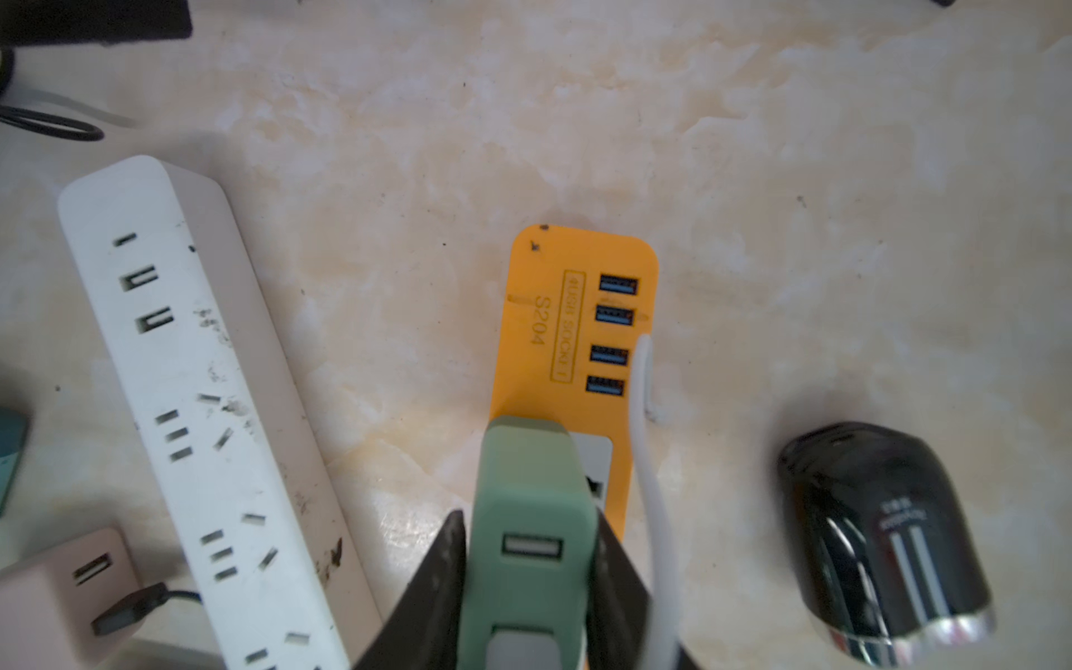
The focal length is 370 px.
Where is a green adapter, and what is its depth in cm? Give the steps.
Pixel: (534, 508)
Edges: (471, 541), (592, 555)
Size in pixels = √((592 − 471)² + (555 − 541)²) = 122 px
True size ≈ 2.5 cm
Depth = focal length × true size ÷ size in pixels = 370 × 2.5 ÷ 122 = 7.6 cm
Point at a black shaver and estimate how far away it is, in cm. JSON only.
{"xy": [895, 592], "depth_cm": 12.2}
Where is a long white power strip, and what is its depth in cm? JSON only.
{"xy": [151, 231], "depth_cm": 12.7}
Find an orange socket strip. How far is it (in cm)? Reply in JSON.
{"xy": [582, 280], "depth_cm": 12.2}
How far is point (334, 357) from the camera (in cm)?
15.3
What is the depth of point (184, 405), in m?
0.13
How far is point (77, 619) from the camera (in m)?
0.13
